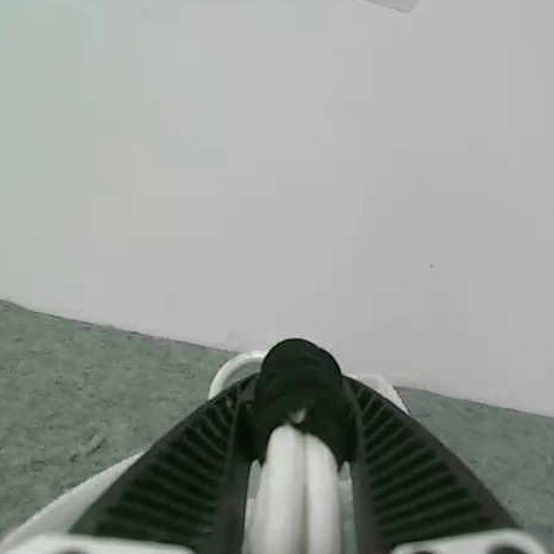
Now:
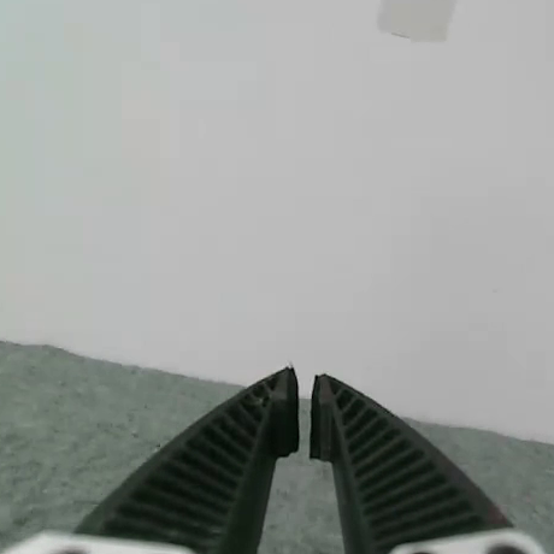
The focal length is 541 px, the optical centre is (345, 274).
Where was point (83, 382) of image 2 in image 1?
[37, 339]
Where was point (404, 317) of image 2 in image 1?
[353, 285]
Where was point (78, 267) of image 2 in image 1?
[29, 225]
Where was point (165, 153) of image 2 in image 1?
[117, 113]
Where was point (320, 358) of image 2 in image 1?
[273, 320]
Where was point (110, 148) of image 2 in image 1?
[58, 105]
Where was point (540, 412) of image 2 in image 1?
[475, 374]
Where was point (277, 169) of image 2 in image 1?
[232, 136]
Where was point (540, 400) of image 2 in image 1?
[475, 363]
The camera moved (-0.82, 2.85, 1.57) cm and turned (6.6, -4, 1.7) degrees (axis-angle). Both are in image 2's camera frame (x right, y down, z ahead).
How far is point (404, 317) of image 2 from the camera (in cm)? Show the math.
Match in image 1: (353, 285)
Lens distortion: small
Corrected for the turn = (353, 285) rotated by (-6.6, 4, -1.7) degrees = (392, 347)
Shift in y = 347 - 317 = 30 px
Pixels from centre = 347 - 274 = 73 px
Depth = (focal length · move down - pixels from centre · move ahead) / shift = (541 · 2.85 - 73 · 1.57) / 30 = (1541.85 - 114.61) / 30 = 1427.24 / 30 = 47.6 cm
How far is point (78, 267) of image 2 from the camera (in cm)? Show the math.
Match in image 1: (29, 225)
Lens distortion: small
Corrected for the turn = (29, 225) rotated by (-6.6, 4, -1.7) degrees = (78, 297)
Shift in y = 297 - 267 = 30 px
Pixels from centre = 297 - 274 = 23 px
Depth = (focal length · move down - pixels from centre · move ahead) / shift = (541 · 2.85 - 23 · 1.57) / 30 = (1541.85 - 36.11) / 30 = 1505.74 / 30 = 50.2 cm
